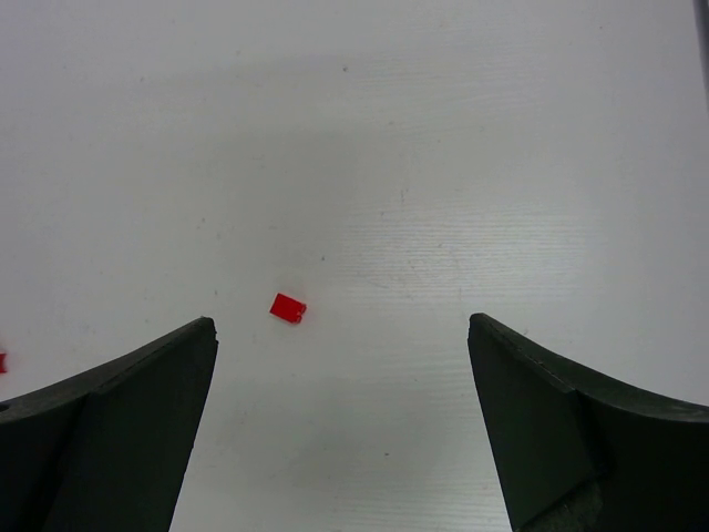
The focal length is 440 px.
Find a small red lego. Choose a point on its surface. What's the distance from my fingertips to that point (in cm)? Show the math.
Where the fingertips would meet: pixel (341, 326), depth ≈ 14.9 cm
Small red lego: pixel (289, 309), depth ≈ 31.5 cm
Ahead = object depth - fingertip depth = 31.5 - 14.9 = 16.6 cm
Right of the fingertips ≈ -4.3 cm
Down from the fingertips ≈ 1.0 cm
Distance = √(ahead² + right² + down²) = √(16.6² + (-4.3)² + 1.0²) = 17.2 cm
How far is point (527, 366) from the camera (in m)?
0.10
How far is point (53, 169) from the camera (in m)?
0.37
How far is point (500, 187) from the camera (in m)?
0.32
